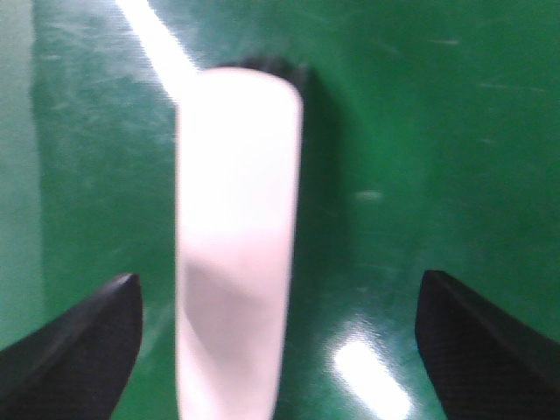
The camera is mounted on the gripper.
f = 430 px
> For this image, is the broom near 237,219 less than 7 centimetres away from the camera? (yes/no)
no
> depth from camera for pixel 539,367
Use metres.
about 0.077 metres
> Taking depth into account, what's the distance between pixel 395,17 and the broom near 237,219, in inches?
about 4.1 inches
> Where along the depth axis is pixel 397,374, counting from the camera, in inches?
about 8.7 inches
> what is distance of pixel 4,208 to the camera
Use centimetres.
about 20.6 centimetres
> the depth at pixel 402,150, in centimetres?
about 18.9 centimetres
